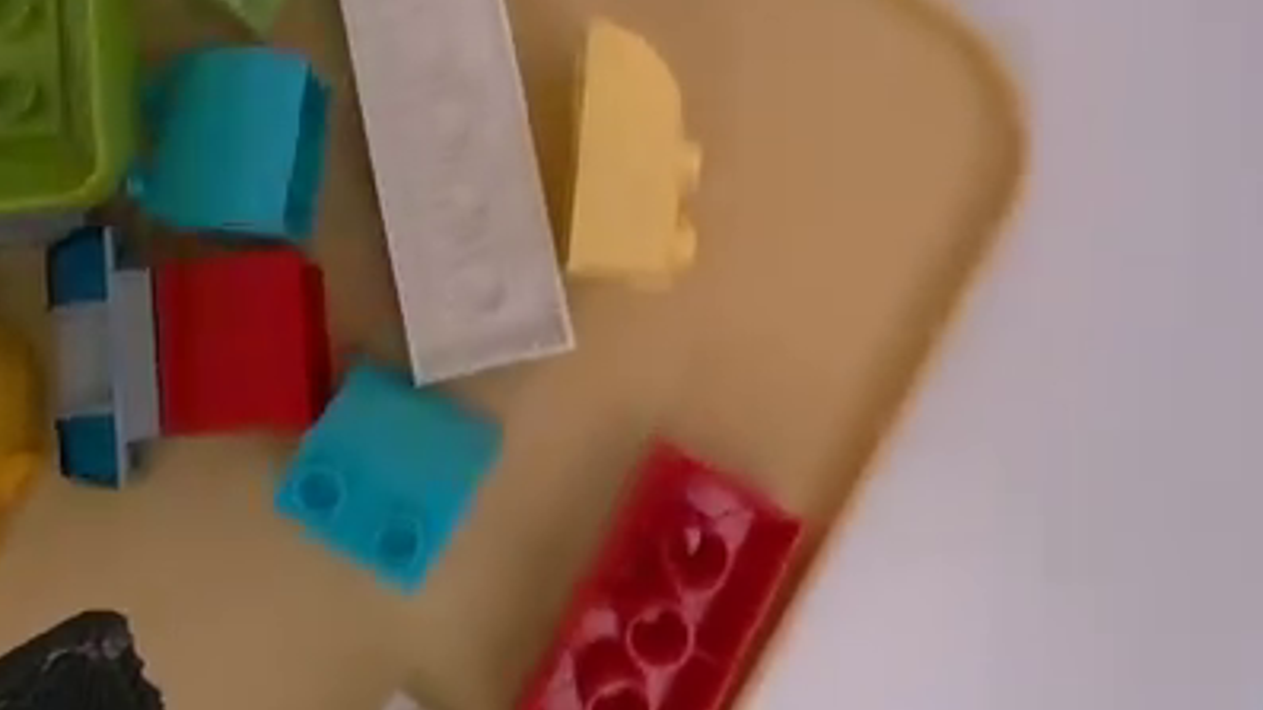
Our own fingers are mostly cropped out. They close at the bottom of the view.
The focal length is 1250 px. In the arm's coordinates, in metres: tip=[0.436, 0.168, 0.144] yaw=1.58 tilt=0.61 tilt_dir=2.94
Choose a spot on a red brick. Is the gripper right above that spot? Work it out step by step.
Red brick: at (666, 638)
Where the gripper would land: (592, 514)
Error right in the image ~ 0.013 m
Error up in the image ~ -0.021 m
Image right, in the arm's axes = (cos(yaw), sin(yaw)) = (cos(1.58), sin(1.58)) = (-0.009, 1.000)
Image up, in the arm's axes = (-sin(yaw), cos(yaw)) = (-1.000, -0.009)
Move = error right * image right + error up * image up = 0.013 * (-0.009, 1.000) + (-0.021) * (-1.000, -0.009) = (0.021, 0.013) m
Goal = tip + move = (0.436, 0.168) + (0.021, 0.013) = (0.457, 0.181) m
Length of the move = sqrt(0.021**2 + 0.013**2) = 0.025 m
Lined up (within 0.02 m)? 0.025 >= 0.02, so no
